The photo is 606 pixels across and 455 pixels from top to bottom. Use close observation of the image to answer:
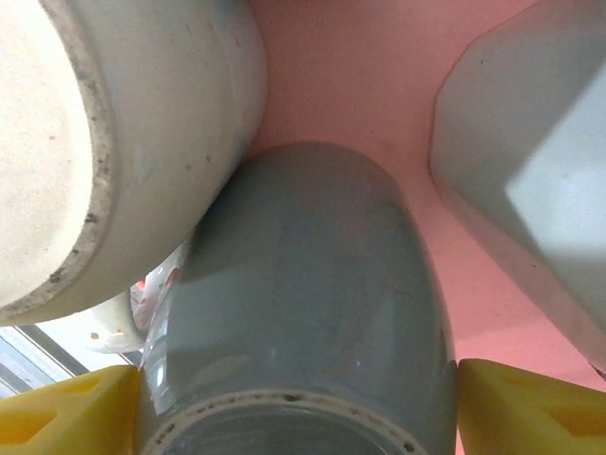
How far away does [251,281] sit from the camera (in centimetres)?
7.1

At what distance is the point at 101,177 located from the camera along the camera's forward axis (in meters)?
0.058

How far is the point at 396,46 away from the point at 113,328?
0.119 metres

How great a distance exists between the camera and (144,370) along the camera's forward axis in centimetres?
7.3

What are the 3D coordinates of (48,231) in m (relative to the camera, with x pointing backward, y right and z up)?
(-0.062, -0.038, -0.001)

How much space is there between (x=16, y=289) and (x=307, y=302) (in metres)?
0.046

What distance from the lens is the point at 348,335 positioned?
6.4cm

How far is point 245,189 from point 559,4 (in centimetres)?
9.4

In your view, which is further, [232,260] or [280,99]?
[280,99]

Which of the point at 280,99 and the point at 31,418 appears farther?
the point at 280,99

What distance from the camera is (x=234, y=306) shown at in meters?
0.068

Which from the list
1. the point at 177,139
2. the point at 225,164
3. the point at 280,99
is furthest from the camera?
the point at 280,99

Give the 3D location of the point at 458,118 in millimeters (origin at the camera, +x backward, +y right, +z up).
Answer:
(-113, 41, 29)

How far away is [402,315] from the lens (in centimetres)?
7.0

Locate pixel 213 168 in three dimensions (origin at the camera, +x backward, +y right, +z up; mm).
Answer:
(-80, -17, 11)

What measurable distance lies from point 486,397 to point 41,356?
200 mm

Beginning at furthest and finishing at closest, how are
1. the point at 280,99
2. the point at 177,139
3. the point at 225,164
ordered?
the point at 280,99 > the point at 225,164 > the point at 177,139

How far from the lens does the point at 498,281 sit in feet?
0.537

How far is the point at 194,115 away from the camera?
0.069 m

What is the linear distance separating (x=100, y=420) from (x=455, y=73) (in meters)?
0.127

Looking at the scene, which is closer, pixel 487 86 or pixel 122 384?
pixel 122 384

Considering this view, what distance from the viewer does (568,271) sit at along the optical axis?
69 mm
